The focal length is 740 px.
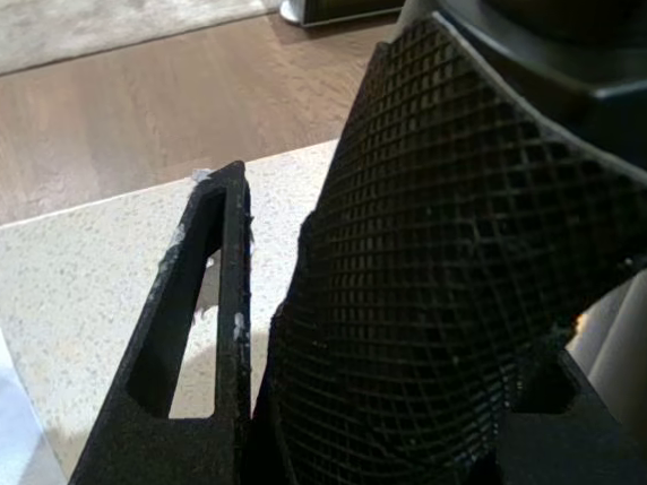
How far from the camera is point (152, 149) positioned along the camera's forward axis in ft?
5.686

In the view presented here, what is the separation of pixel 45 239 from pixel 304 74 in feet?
4.732

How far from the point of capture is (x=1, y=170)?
1.663m

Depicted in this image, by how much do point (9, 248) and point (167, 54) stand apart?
1.483m

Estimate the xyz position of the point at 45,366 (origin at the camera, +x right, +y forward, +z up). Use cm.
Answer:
(-19.3, 49.2, -8.6)

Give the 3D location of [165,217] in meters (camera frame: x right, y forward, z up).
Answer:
(-0.125, 0.567, 0.020)

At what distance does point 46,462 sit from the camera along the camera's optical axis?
17.95 inches

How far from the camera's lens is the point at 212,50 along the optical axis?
1.944 meters

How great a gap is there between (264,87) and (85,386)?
1.475 m

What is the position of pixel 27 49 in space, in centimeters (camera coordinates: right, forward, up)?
(-80.2, 189.4, 52.4)

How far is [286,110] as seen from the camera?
1834 mm

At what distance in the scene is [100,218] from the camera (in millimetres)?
561

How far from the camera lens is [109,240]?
55.5cm

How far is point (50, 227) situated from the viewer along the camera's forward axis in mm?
551

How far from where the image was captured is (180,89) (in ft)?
6.069

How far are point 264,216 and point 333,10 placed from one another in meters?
1.541
